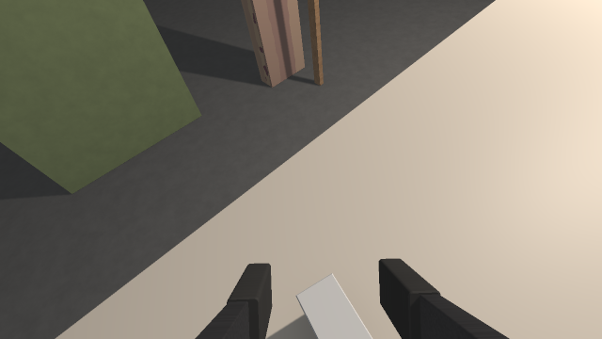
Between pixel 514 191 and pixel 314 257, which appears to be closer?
pixel 314 257

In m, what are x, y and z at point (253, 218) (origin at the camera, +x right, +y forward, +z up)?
(-0.058, 0.336, -0.060)

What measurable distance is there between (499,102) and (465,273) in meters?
0.279

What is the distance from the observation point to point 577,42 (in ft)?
1.568

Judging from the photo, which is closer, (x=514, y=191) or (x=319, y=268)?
(x=319, y=268)

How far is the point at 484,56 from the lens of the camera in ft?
1.585

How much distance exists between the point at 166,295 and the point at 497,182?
0.393m

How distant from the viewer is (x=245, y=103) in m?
1.796

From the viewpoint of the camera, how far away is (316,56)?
166.9 cm

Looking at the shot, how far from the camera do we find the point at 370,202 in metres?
0.332

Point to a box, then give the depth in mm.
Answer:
[331, 312], 202 mm

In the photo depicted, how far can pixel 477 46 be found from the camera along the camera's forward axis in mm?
505

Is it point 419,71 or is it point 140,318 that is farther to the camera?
point 419,71

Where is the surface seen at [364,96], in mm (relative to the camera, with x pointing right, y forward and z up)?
(390, 1703, 448)

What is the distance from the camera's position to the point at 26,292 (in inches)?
45.92

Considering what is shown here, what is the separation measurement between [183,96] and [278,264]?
1558 millimetres

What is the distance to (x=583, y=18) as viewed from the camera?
0.522m

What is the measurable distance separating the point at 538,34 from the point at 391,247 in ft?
1.693
